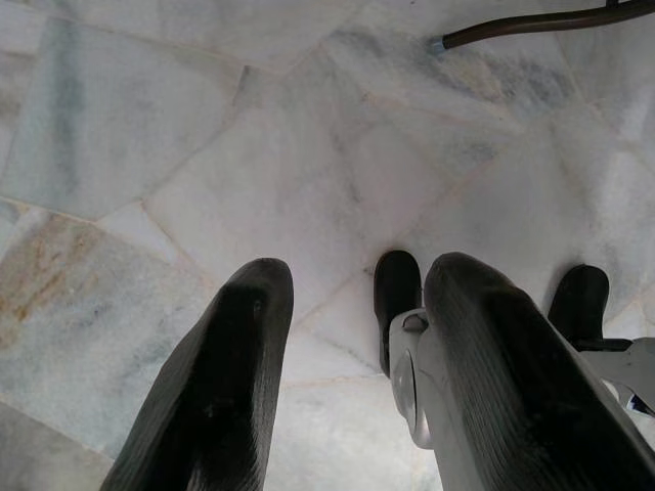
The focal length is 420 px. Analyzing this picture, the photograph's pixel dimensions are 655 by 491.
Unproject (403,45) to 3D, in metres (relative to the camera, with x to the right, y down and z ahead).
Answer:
(0.118, -0.324, 0.670)

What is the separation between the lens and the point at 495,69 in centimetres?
66.6

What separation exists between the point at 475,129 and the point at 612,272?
12.30 inches

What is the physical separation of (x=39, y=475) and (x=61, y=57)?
0.690 meters

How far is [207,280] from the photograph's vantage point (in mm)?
673

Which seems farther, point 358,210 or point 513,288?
point 358,210

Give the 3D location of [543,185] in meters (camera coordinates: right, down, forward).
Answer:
(0.339, -0.096, 0.658)

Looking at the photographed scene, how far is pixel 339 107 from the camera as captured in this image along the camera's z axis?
0.670m

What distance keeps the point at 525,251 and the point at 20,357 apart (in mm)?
840

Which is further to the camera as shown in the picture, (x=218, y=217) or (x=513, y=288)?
(x=218, y=217)

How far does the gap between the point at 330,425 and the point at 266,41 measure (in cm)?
62.7

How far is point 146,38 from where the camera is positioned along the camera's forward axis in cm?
68.5

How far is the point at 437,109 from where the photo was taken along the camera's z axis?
66.5cm

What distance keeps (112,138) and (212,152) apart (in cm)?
17.1

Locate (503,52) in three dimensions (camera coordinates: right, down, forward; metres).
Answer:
(0.278, -0.312, 0.667)

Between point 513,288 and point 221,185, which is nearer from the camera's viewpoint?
point 513,288

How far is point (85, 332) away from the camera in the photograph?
683 millimetres

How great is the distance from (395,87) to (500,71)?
0.563 feet

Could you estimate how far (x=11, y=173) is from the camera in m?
0.691

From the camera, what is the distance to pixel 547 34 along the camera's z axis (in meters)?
0.667

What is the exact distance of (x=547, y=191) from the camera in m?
0.658
